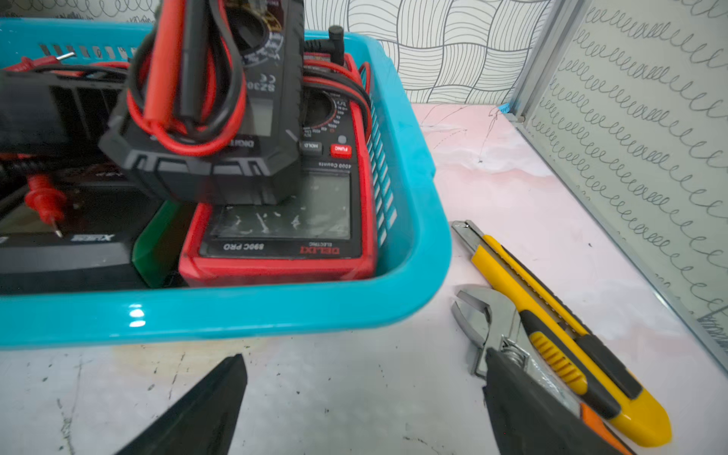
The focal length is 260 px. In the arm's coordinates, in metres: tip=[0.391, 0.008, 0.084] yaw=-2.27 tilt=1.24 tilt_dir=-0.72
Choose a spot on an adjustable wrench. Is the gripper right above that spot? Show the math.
Adjustable wrench: at (504, 322)
Where the gripper would land: (362, 368)
Offset right in the image: about 0.097 m
Offset up in the image: about 0.046 m
Image right, in the arm's axes = (cos(yaw), sin(yaw)) = (cos(-2.27), sin(-2.27)) = (-0.644, -0.765)
Image up, in the arm's axes = (-sin(yaw), cos(yaw)) = (0.765, -0.644)
Move = offset right * image right + offset up * image up = 0.097 * (-0.644, -0.765) + 0.046 * (0.765, -0.644) = (-0.027, -0.104) m
Goal = tip + move = (0.391, 0.008) + (-0.027, -0.104) = (0.364, -0.096) m
Distance to move = sqrt((-0.027)^2 + (-0.104)^2) = 0.107 m
Lined up (within 0.02 m)? 0.107 >= 0.02, so no
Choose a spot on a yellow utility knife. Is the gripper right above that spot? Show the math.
Yellow utility knife: at (551, 315)
Where the gripper would land: (362, 368)
Offset right in the image: about 0.134 m
Offset up in the image: about 0.052 m
Image right, in the arm's axes = (cos(yaw), sin(yaw)) = (cos(-2.27), sin(-2.27)) = (-0.644, -0.765)
Image up, in the arm's axes = (-sin(yaw), cos(yaw)) = (0.765, -0.644)
Move = offset right * image right + offset up * image up = 0.134 * (-0.644, -0.765) + 0.052 * (0.765, -0.644) = (-0.047, -0.136) m
Goal = tip + move = (0.391, 0.008) + (-0.047, -0.136) = (0.344, -0.128) m
Distance to move = sqrt((-0.047)^2 + (-0.136)^2) = 0.144 m
Lined up (within 0.02 m)? 0.144 >= 0.02, so no
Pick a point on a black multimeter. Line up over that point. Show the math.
Black multimeter: at (205, 162)
Where the gripper would land: (362, 368)
Offset right in the image: about -0.058 m
Offset up in the image: about 0.046 m
Image right, in the arm's axes = (cos(yaw), sin(yaw)) = (cos(-2.27), sin(-2.27)) = (-0.644, -0.765)
Image up, in the arm's axes = (-sin(yaw), cos(yaw)) = (0.765, -0.644)
Move = offset right * image right + offset up * image up = -0.058 * (-0.644, -0.765) + 0.046 * (0.765, -0.644) = (0.073, 0.015) m
Goal = tip + move = (0.391, 0.008) + (0.073, 0.015) = (0.464, 0.023) m
Distance to move = sqrt(0.073^2 + 0.015^2) = 0.075 m
Lined up before the move (within 0.02 m)? 0.075 >= 0.02, so no
